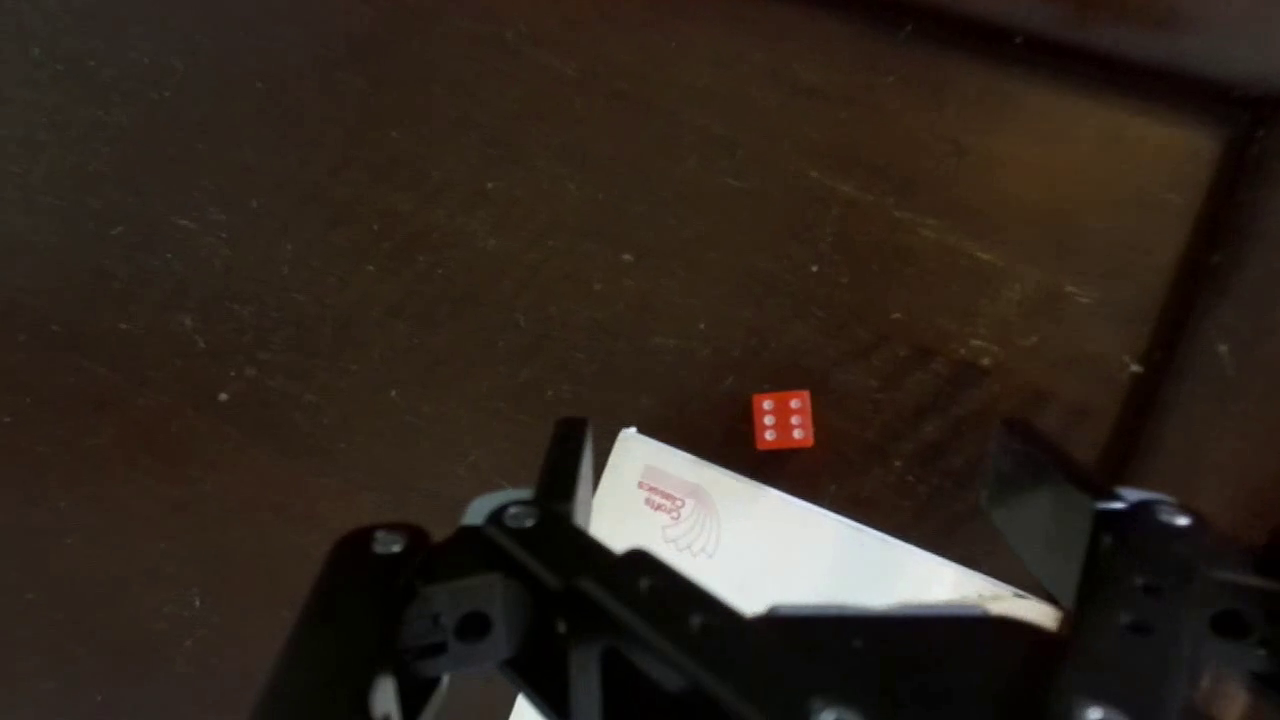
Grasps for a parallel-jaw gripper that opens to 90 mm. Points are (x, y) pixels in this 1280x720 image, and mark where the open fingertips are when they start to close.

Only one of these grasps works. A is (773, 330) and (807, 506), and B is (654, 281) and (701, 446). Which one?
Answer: A

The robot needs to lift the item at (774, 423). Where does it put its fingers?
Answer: [[719, 419], [848, 416]]

